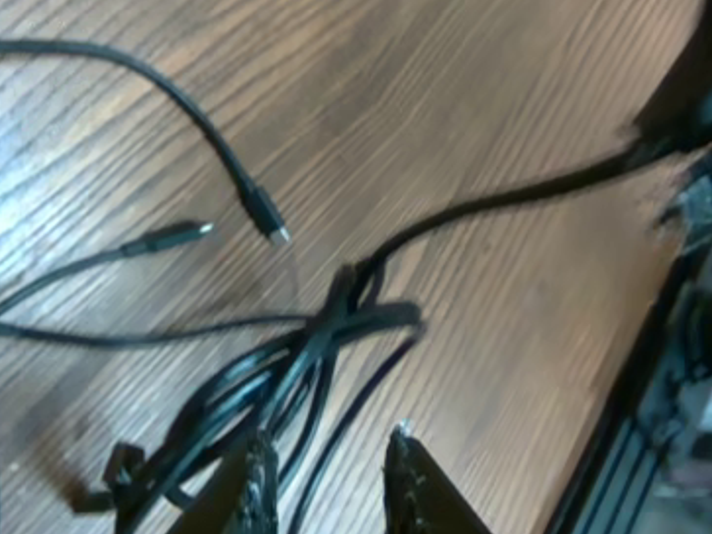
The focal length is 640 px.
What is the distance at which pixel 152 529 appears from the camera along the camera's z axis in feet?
0.910

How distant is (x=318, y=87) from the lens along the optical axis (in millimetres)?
335

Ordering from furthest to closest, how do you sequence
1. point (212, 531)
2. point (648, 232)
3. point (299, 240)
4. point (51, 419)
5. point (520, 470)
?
point (648, 232), point (520, 470), point (299, 240), point (51, 419), point (212, 531)

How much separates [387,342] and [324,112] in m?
0.129

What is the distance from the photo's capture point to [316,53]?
33.5 centimetres

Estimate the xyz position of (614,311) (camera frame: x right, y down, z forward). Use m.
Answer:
(0.190, 0.032, 0.475)

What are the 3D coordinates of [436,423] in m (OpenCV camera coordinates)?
(0.046, 0.089, 0.372)

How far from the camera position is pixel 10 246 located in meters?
0.249

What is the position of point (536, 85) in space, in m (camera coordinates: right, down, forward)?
(0.124, -0.125, 0.435)

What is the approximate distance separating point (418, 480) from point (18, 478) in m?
0.225

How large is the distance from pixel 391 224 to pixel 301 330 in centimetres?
8.3

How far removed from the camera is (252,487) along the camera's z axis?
0.265 ft

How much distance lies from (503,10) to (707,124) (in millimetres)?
379

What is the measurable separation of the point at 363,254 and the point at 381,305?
2.9 cm

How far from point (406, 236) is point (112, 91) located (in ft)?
0.547

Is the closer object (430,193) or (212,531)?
(212,531)

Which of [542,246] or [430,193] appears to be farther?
[542,246]

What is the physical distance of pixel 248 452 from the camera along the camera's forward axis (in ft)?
0.280

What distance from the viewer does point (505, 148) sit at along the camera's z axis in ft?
1.358

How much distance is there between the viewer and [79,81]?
0.265 meters

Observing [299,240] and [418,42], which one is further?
[418,42]

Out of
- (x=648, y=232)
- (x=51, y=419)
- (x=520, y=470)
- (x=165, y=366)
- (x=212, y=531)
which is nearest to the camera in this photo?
(x=212, y=531)

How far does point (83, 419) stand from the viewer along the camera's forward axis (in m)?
0.263
